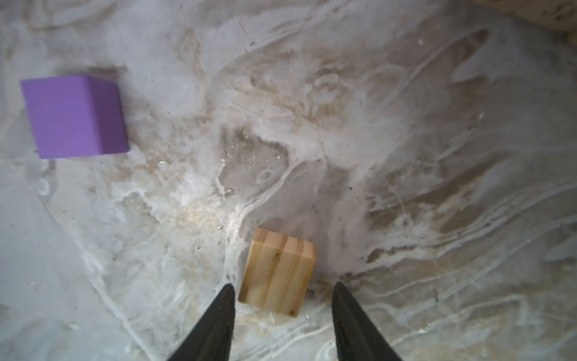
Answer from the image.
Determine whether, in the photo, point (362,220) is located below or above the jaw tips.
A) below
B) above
B)
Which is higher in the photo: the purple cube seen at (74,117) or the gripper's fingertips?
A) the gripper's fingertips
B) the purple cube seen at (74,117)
B)
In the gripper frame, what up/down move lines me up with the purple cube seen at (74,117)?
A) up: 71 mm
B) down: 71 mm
A)
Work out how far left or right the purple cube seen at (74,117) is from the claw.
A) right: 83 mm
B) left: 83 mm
B)
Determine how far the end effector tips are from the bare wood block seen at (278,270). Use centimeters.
1.3 cm.
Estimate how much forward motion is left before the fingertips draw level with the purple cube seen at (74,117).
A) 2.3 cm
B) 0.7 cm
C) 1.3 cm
A)
